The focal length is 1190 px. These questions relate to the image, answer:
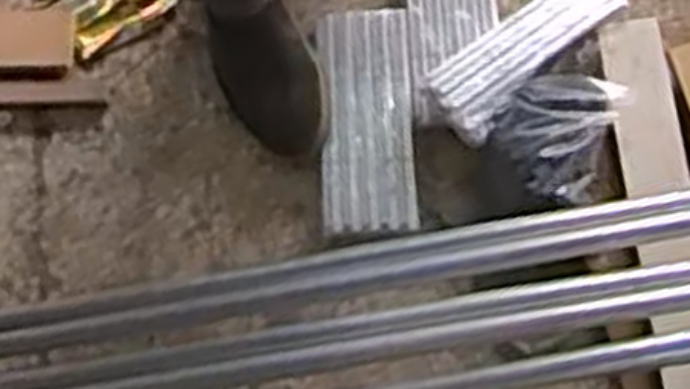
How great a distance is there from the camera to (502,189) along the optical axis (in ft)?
3.949

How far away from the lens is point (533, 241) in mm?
897

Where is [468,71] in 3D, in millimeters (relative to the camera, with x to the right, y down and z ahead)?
(122, -121, 1158)

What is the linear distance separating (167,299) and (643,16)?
1.996 feet

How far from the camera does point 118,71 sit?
4.040 ft

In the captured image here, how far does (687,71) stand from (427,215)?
0.983 ft

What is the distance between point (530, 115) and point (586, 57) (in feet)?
0.335

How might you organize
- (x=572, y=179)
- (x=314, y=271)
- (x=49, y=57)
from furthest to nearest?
(x=49, y=57)
(x=572, y=179)
(x=314, y=271)

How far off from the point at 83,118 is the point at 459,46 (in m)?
0.394

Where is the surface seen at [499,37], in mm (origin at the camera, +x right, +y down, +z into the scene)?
(152, -154, 1158)

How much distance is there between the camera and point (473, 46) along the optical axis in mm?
1165

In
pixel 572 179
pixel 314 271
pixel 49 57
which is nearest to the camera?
pixel 314 271

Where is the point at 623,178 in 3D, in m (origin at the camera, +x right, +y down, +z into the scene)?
(0.270, -0.016, 1.143)

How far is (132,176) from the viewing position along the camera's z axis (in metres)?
1.215

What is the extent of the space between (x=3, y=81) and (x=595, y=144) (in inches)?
24.01

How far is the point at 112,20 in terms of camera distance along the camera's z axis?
1.236 m

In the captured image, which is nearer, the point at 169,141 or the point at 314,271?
the point at 314,271

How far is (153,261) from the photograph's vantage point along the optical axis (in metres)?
1.200

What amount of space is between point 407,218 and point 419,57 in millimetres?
163

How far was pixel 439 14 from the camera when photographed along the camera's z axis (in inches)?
46.82

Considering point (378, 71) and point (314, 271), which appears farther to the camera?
point (378, 71)

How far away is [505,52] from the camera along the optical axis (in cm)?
115.5

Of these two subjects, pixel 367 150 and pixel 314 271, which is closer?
pixel 314 271
